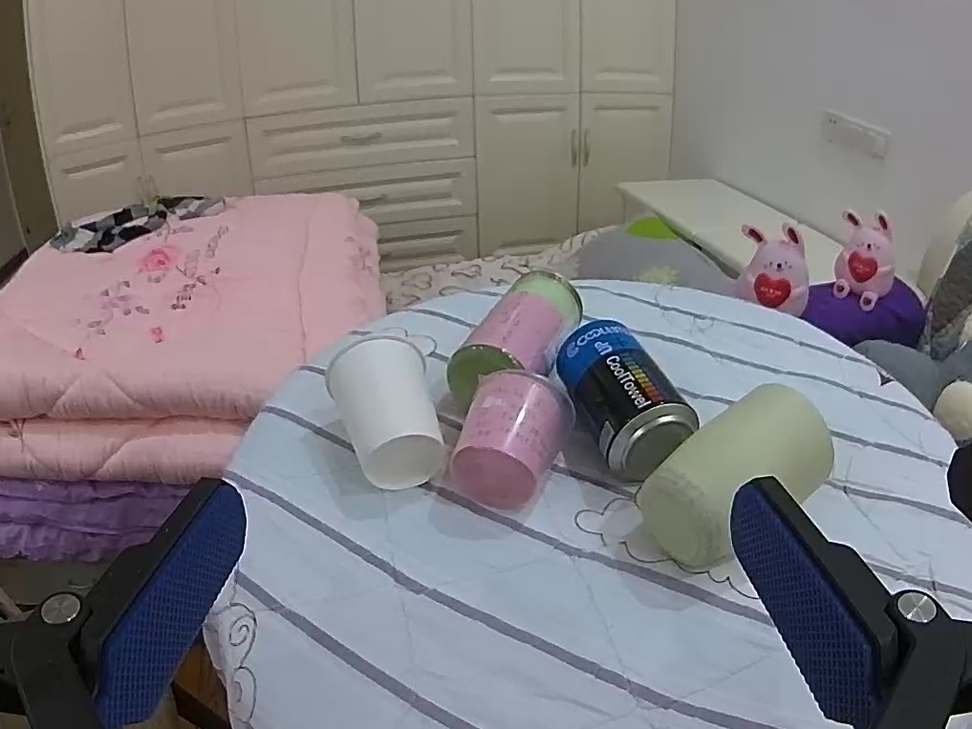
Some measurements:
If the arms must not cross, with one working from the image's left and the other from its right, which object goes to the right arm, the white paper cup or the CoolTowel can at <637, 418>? The CoolTowel can
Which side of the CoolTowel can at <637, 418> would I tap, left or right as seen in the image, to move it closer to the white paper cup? Right
